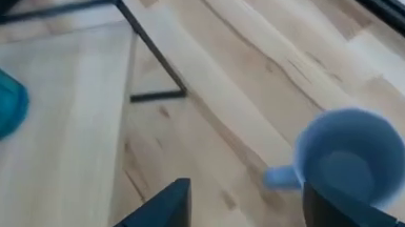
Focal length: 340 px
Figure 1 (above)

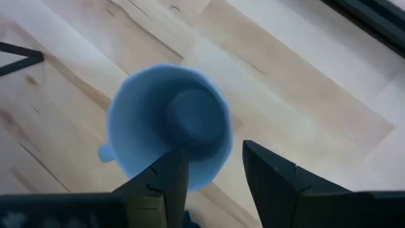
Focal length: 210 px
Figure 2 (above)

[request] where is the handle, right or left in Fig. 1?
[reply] right
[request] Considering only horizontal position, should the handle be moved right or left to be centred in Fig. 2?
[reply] right
